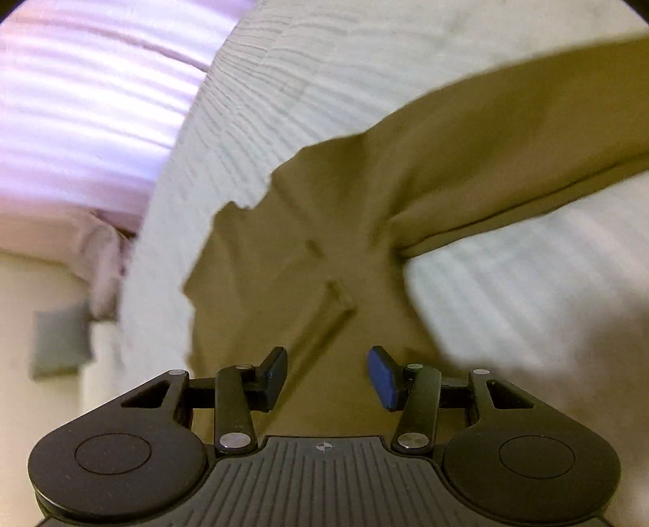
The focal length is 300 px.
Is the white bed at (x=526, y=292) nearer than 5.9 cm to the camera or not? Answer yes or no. no
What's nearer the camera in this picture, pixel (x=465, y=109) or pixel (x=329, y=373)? pixel (x=465, y=109)
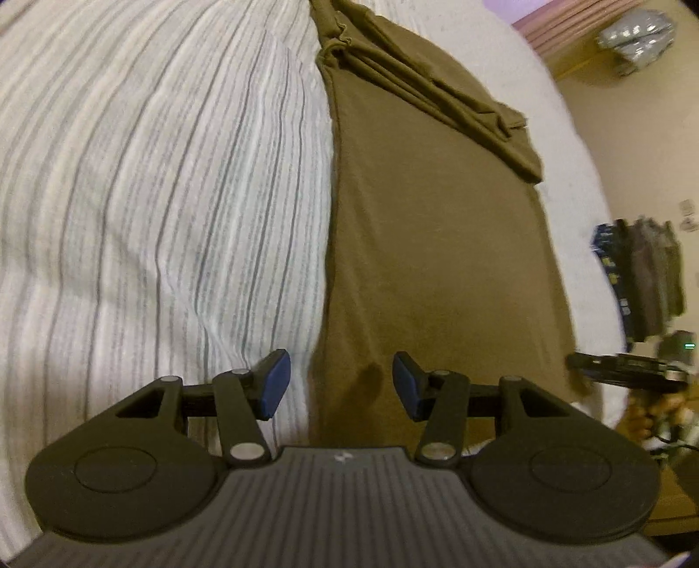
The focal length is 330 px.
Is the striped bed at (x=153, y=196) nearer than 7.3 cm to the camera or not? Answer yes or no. no
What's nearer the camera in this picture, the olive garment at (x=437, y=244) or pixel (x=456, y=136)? olive garment at (x=437, y=244)
